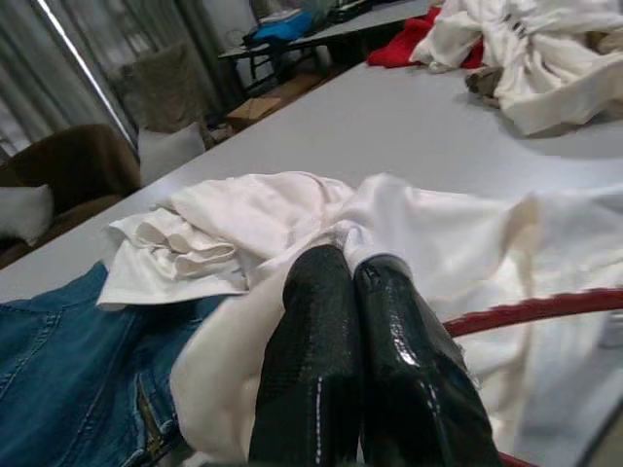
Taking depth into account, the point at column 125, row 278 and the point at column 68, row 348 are 6.8cm apart.
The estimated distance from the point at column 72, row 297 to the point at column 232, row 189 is 20.2cm.
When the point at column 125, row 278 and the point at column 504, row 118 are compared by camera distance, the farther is the point at column 504, row 118.
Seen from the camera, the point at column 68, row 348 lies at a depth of 31.2cm.
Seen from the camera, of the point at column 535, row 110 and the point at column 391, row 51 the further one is the point at column 391, row 51.
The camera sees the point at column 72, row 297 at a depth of 41.3cm.
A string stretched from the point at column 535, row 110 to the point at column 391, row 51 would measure 50.9cm.
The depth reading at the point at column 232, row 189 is 41.8cm.
